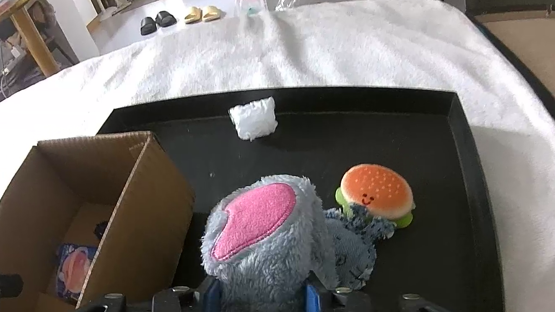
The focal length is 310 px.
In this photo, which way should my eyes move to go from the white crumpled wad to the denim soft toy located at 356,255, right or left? right
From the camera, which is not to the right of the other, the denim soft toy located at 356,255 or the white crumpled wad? the white crumpled wad
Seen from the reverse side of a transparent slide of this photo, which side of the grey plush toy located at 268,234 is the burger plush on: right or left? left
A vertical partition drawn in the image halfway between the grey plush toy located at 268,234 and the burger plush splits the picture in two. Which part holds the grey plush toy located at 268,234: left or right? left
